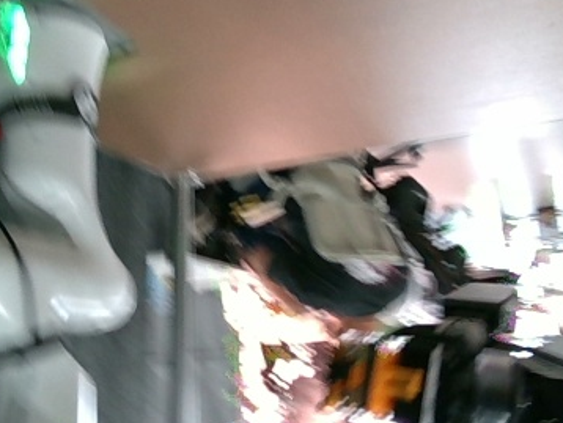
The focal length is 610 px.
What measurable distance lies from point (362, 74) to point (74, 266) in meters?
0.583

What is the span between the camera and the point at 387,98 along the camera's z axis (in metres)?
1.130

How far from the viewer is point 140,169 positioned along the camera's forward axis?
1466 mm

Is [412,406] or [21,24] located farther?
[21,24]

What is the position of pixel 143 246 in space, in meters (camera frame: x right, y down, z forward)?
(-0.326, 0.083, 1.450)

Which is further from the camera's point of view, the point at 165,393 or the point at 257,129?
the point at 165,393

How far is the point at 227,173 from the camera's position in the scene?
1.498 m

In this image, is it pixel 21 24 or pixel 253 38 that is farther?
pixel 253 38

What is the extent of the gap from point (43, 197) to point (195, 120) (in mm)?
487

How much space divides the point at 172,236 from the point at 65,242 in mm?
709

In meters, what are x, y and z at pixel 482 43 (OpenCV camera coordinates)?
(0.313, -0.262, 0.946)

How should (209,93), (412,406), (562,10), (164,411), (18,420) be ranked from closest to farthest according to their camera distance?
(412,406) → (18,420) → (562,10) → (209,93) → (164,411)

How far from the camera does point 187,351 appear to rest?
1334mm

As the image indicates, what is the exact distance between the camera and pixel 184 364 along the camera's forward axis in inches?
51.94

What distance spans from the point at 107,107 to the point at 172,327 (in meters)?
0.515

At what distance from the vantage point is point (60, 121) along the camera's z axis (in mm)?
763

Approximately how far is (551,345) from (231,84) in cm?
81.5

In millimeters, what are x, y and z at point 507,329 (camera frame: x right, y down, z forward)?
(120, 63, 320)

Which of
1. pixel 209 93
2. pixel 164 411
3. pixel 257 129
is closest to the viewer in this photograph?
pixel 209 93

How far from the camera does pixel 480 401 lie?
279 mm

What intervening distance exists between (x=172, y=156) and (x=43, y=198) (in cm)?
64.1

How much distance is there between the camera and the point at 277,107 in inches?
44.90

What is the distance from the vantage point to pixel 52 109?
0.760m
